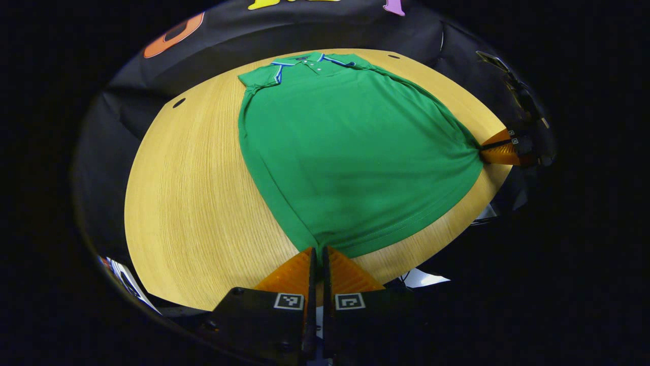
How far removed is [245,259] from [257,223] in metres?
0.049

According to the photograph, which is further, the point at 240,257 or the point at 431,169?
the point at 431,169

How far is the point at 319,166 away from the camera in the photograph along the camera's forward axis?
186 millimetres

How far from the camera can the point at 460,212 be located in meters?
0.167

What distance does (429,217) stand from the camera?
0.164 meters

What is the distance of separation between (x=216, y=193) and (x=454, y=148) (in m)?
0.359

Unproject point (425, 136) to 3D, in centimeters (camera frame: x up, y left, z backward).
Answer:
(8.9, -15.8, -20.5)

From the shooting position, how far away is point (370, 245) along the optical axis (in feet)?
0.508

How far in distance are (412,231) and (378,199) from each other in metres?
0.059

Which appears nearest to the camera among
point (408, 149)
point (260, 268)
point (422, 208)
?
point (260, 268)

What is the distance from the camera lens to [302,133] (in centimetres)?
20.7

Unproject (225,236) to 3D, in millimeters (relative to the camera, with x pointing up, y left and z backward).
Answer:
(-65, 112, -154)

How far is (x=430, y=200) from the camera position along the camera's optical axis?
6.74 inches

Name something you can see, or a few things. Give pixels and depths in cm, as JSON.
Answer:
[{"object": "green shirt", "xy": [345, 152], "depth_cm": 19.2}]

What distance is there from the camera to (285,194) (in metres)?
0.176

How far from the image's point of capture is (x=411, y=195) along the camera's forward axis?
17.2 cm

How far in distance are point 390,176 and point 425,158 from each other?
0.071 meters
